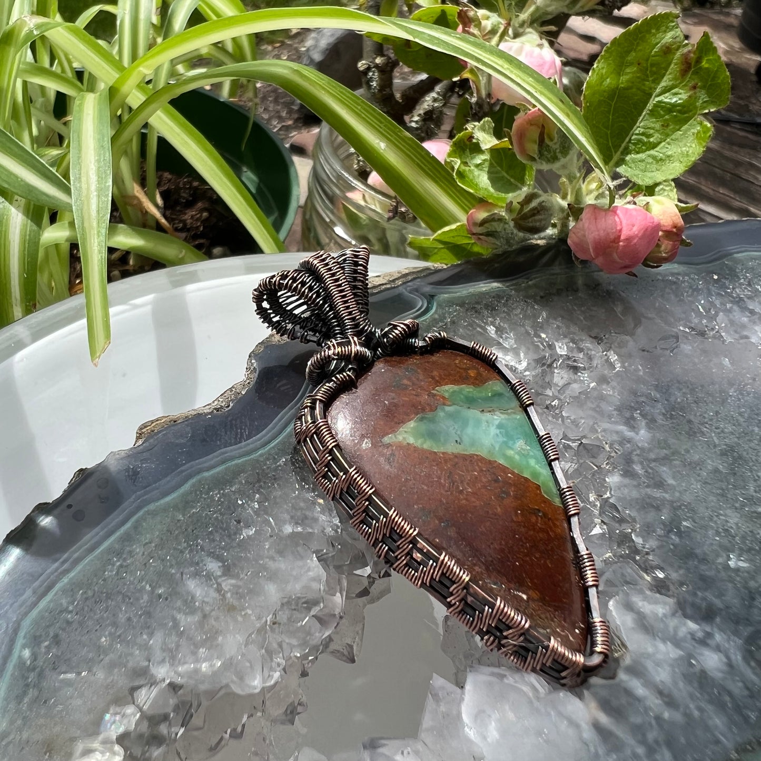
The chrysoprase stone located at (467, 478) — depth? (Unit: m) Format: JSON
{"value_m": 0.109}
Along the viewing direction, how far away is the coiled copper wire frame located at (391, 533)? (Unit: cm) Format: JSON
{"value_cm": 10.4}
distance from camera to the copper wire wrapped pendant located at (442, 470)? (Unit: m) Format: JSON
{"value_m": 0.109}
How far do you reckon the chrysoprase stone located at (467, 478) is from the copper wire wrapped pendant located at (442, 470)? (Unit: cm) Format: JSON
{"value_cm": 0.3}
